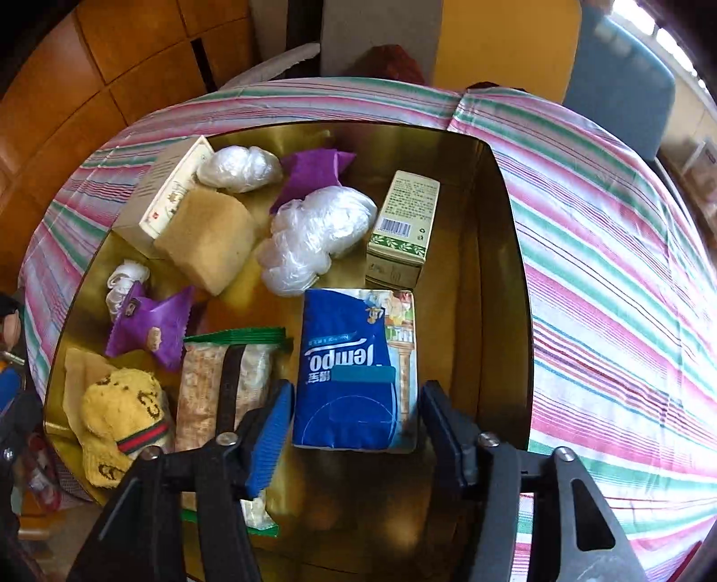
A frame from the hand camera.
- The blue tissue pack @ <357, 387> — how wide is it in reality (metres)? Tell me briefly.
- Close to 0.049 metres.
